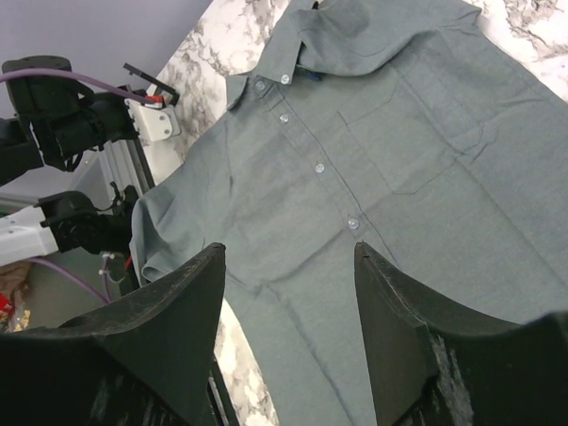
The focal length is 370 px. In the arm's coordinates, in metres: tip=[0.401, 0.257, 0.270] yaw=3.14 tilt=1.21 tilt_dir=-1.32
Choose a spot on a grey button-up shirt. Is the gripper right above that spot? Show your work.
Grey button-up shirt: pixel (428, 150)
Going straight down, the gripper lands at: (442, 278)
Offset right in the image ≈ 0.001 m
Offset up in the image ≈ 0.129 m
Image right, in the arm's axes = (cos(yaw), sin(yaw)) = (cos(3.14), sin(3.14)) = (-1.000, 0.002)
Image up, in the arm's axes = (-sin(yaw), cos(yaw)) = (-0.002, -1.000)
Move = offset right × image right + offset up × image up = 0.001 × (-1.000, 0.002) + 0.129 × (-0.002, -1.000) = (-0.001, -0.129) m
Goal = tip + move = (0.401, 0.257) + (-0.001, -0.129) = (0.400, 0.128) m
Length of the move = √((-0.001)² + (-0.129)²) = 0.129 m
Lined up (within 0.02 m)? 0.129 ≥ 0.02, so no
